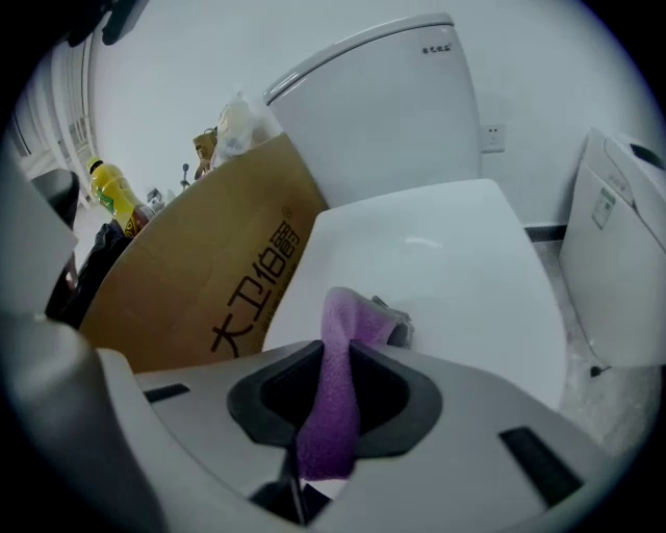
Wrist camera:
Q: Please give distance of the point at (193, 272) from the point at (286, 352). (in centimeters)
A: 25.2 centimetres
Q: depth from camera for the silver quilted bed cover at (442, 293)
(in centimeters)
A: not in view
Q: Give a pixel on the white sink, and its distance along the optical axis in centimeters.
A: no white sink in view
Q: From the camera's point of view, which is nearer: the point at (358, 212) or the point at (326, 360)?
A: the point at (326, 360)
Q: Any lid in view? Return a boolean.
A: true
Q: Check whether the camera can see a brown cardboard panel. Return a boolean.
A: true
